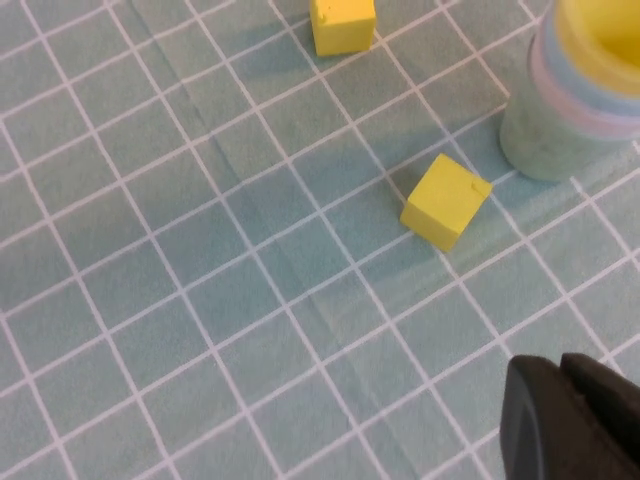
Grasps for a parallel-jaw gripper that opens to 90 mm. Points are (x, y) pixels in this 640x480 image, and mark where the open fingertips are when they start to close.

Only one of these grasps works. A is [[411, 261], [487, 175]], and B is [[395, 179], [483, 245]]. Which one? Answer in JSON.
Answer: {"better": "B", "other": "blocked"}

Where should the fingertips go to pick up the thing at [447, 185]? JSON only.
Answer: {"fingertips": [[399, 183], [482, 237]]}

